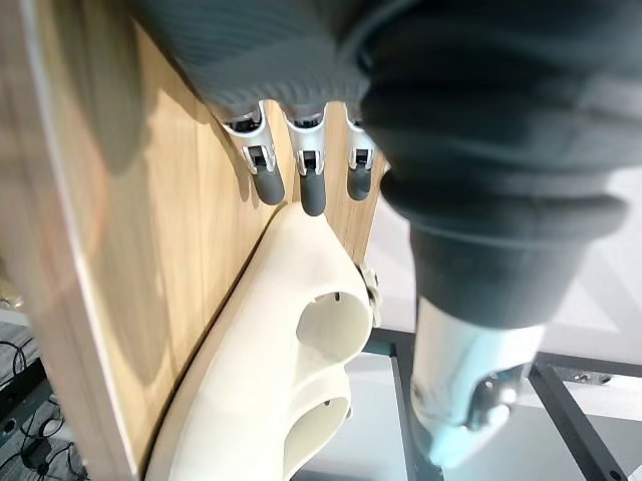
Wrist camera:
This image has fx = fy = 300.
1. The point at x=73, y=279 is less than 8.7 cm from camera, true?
yes
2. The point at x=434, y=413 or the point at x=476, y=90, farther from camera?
the point at x=434, y=413
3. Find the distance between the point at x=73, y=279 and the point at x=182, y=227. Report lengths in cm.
3.3 cm
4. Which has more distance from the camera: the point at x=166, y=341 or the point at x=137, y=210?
the point at x=166, y=341
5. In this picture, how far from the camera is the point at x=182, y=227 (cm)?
8.9 cm
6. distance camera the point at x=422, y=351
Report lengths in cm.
7.4 cm
